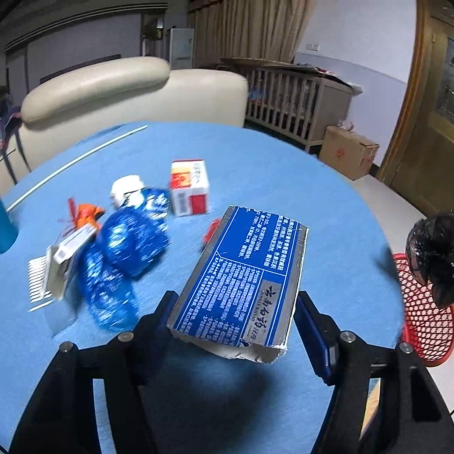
Let me know whether the cardboard box at (189, 192) exceeds 60 mm in width. True or false? false
Check whether the width of the blue box at (235, 305) is under 30 mm. True or false? false
Distance, the cardboard box at (189, 192) to the blue box at (235, 305)? Answer in a sentence. As the crow flies, the cardboard box at (189, 192) to the blue box at (235, 305) is 203 mm.
Please tell me whether the blue box at (235, 305) or the cardboard box at (189, 192) is farther from the camera. Answer in a sentence. Looking at the blue box at (235, 305) and the cardboard box at (189, 192), the one further back is the cardboard box.
